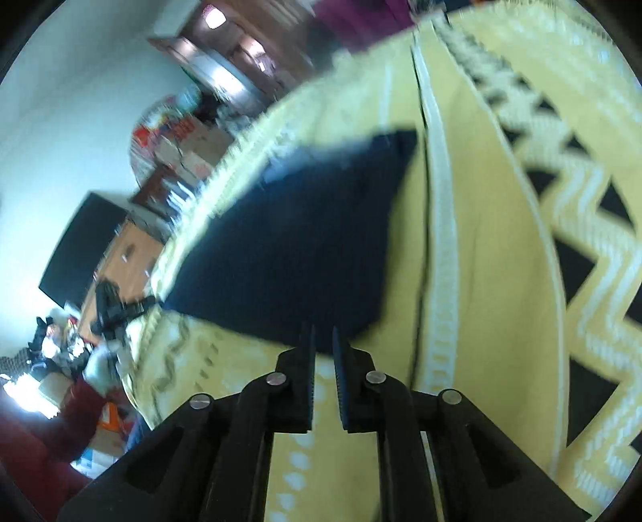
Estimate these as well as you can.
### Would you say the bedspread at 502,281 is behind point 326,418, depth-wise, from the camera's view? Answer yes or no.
No

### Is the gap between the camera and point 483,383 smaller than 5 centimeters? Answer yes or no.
No

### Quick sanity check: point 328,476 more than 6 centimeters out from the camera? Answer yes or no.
Yes

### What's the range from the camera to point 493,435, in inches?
2 inches

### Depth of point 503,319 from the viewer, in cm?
10 centimeters

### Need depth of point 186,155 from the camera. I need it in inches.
60 inches

